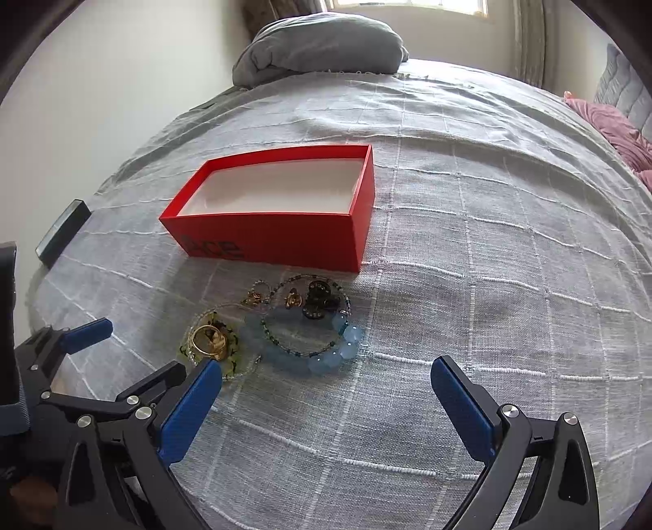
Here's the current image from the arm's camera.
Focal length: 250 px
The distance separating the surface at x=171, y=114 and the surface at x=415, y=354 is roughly 178.3 cm.
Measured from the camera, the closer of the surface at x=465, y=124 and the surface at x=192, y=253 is the surface at x=192, y=253.
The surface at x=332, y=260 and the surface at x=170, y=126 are 85.1 cm apart.
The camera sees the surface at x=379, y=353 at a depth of 15.4 cm.
